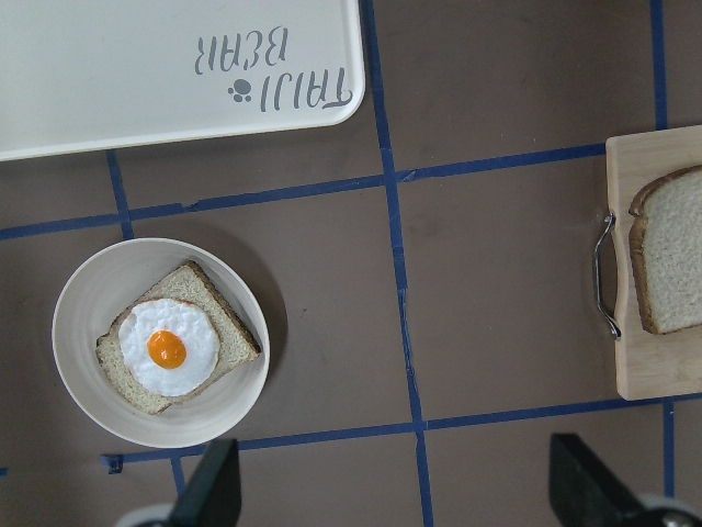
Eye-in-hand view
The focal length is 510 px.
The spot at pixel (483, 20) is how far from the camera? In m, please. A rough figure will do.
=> 0.43
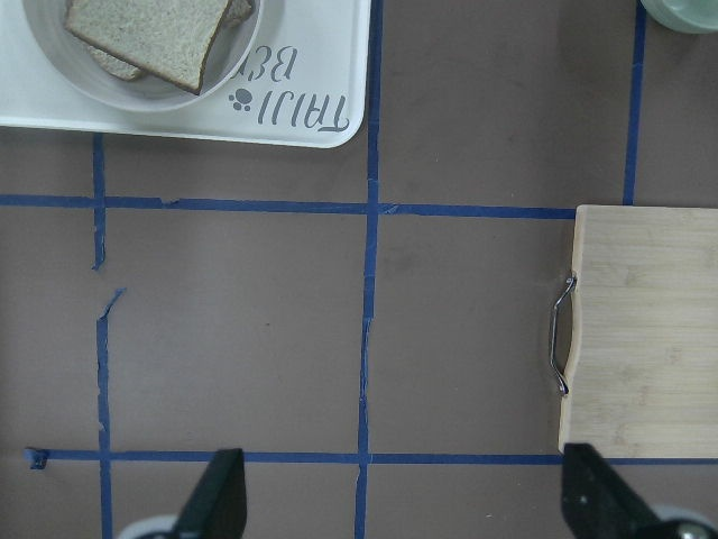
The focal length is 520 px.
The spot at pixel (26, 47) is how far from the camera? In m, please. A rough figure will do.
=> 0.45
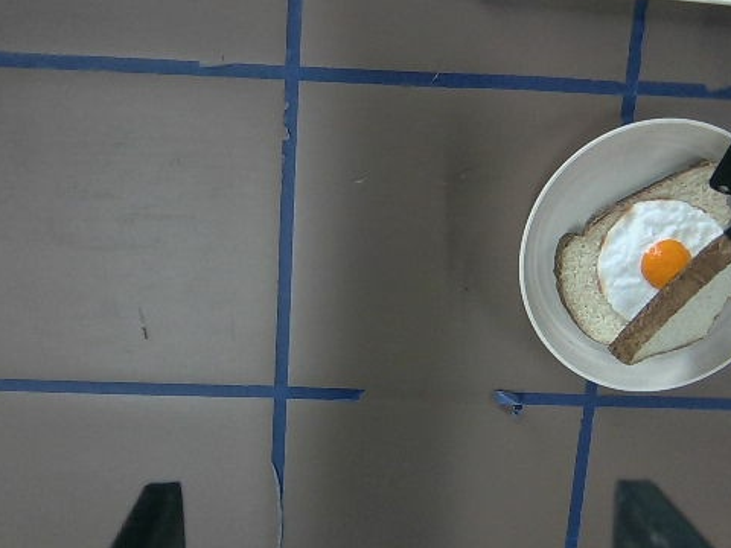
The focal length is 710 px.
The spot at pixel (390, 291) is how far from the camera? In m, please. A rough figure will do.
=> 0.53
